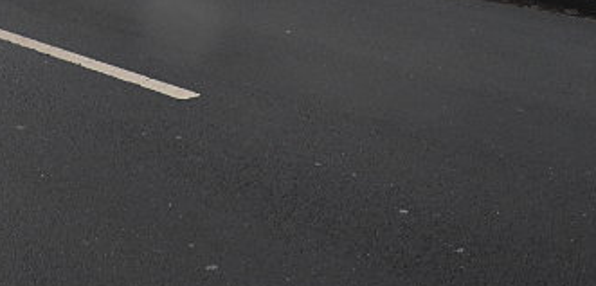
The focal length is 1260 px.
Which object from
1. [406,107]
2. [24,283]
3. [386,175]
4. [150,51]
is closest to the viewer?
[24,283]

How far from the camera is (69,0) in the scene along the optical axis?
937 cm

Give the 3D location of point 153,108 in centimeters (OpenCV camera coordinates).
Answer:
(-72, -17, 631)

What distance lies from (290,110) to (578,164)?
60.0 inches

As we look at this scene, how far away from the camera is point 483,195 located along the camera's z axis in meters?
5.04

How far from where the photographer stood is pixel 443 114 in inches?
247

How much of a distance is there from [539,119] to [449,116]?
1.45 feet

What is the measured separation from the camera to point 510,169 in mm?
5372

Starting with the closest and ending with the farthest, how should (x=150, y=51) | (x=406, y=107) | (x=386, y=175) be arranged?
(x=386, y=175), (x=406, y=107), (x=150, y=51)

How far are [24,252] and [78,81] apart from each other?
255 centimetres

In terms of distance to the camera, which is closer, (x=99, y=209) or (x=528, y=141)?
(x=99, y=209)

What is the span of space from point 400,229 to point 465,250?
293mm

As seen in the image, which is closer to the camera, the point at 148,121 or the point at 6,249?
the point at 6,249

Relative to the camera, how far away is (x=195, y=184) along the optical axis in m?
5.15

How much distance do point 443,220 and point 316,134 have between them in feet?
4.15

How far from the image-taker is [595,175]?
17.4 feet

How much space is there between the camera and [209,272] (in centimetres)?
426

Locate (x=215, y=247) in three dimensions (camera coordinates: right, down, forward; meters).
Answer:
(-0.29, 0.37, 4.48)

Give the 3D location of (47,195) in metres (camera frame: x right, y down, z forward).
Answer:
(-0.99, 0.21, 5.01)

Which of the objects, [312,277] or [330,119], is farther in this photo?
[330,119]

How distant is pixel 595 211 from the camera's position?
192 inches

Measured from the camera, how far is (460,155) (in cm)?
557

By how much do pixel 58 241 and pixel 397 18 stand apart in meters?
4.76
